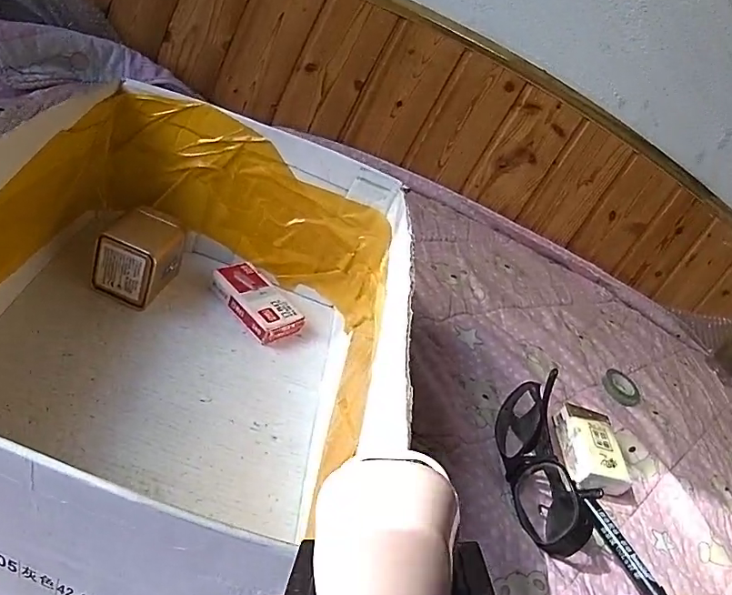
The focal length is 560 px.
Prompt: The small brown carton is how far from the camera in cm? A rough figure will do. (Use "absent" if it's out of view.)
Response: Around 34 centimeters

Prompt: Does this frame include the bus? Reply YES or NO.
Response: NO

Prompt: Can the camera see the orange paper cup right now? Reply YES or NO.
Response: NO

Prompt: Which one is more in the foreground, the red-and-white packet or pixel (619, 237)? (Use "absent" if it's out of view.)
Response: The red-and-white packet

Prompt: Where in the image do you see a white cardboard box, and how far from the camera (in cm)? (Use "absent" if it's out of view.)
Response: (43, 506), 13 centimeters

